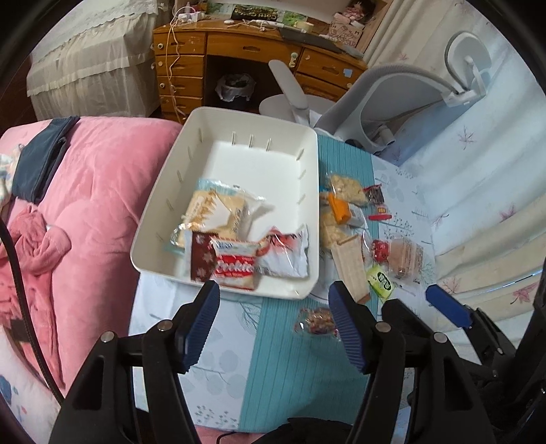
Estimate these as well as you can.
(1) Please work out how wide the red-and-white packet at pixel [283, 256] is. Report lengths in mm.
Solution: 71
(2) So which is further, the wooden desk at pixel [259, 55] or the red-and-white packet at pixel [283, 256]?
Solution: wooden desk
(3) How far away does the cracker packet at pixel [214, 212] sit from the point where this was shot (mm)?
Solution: 324
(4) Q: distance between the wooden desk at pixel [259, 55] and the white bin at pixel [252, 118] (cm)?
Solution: 80
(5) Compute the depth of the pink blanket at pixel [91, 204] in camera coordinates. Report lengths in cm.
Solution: 43
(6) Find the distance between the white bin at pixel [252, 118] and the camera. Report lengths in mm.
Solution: 365
